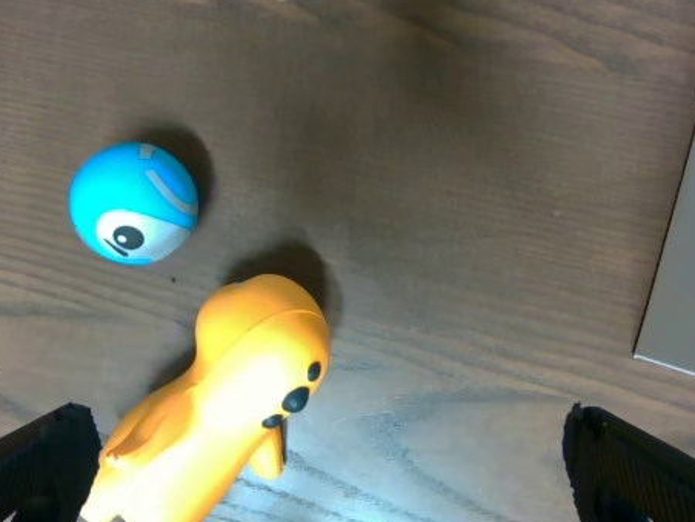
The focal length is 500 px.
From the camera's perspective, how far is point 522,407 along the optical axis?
0.913ft

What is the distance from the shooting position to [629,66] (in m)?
0.279

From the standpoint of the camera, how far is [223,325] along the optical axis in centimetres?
21.7

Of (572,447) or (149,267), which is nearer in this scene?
(572,447)

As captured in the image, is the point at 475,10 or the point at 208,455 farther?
the point at 475,10

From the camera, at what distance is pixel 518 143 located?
278 mm

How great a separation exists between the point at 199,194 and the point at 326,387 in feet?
0.417

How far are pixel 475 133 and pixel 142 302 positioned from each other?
0.206 m

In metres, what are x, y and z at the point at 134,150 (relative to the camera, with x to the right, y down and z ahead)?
(-0.098, -0.051, 0.225)

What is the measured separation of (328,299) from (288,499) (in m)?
0.113

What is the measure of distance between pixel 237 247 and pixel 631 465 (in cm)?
22.6

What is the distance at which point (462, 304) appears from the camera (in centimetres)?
27.7

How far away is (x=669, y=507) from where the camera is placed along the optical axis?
0.220 feet

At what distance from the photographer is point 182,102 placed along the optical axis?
0.272 m

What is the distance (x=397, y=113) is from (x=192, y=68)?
0.382 feet

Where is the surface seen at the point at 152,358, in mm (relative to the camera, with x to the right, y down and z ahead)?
(-108, 54, 272)

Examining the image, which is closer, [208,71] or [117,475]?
[117,475]

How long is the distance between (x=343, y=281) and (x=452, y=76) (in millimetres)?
128

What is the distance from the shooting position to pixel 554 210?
0.278 meters

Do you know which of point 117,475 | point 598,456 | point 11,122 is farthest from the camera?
point 11,122

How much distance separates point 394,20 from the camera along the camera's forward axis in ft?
0.905

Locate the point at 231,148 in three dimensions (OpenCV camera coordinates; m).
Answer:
(-0.064, -0.062, 0.273)

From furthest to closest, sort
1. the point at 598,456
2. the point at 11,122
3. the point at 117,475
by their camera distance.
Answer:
1. the point at 11,122
2. the point at 117,475
3. the point at 598,456
